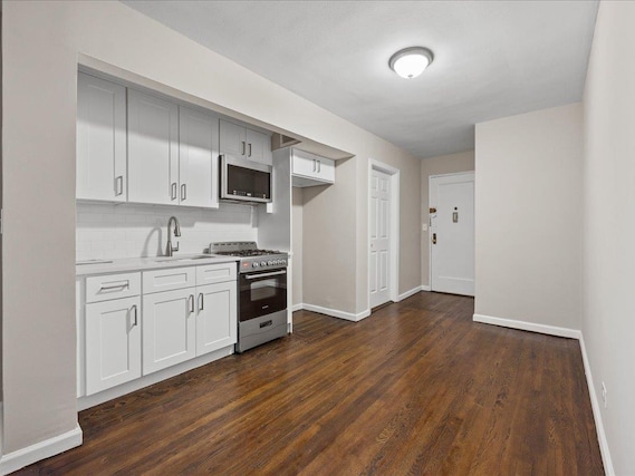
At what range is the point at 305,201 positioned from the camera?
4684 millimetres

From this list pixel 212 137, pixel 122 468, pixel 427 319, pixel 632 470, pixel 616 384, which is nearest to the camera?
pixel 632 470

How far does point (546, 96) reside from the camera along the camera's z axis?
123 inches

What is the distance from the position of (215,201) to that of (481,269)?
3.22 metres

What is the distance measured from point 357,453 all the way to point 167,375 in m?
1.67

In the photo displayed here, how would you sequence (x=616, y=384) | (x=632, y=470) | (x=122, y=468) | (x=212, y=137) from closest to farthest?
(x=632, y=470) → (x=616, y=384) → (x=122, y=468) → (x=212, y=137)

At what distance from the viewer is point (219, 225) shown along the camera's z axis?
3.62 metres

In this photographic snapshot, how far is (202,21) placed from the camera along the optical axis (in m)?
2.15

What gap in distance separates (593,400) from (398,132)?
11.5ft

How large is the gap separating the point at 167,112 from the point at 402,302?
161 inches

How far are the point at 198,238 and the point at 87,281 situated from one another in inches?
53.3

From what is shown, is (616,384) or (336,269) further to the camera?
(336,269)

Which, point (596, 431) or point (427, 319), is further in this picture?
point (427, 319)

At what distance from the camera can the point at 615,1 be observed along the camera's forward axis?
1404 mm

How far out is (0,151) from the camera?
219 centimetres

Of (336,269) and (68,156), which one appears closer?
(68,156)

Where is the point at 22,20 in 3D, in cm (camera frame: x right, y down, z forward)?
(-146, -109, 166)

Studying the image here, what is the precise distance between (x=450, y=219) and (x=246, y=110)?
418 centimetres

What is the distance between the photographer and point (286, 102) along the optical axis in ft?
10.2

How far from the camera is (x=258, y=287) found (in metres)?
3.22

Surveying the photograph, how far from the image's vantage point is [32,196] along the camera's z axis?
171cm

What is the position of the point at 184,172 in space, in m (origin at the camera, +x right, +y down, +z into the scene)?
(-1.22, -0.61, 3.02)

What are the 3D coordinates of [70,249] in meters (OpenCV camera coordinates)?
(-1.36, 0.06, 1.82)
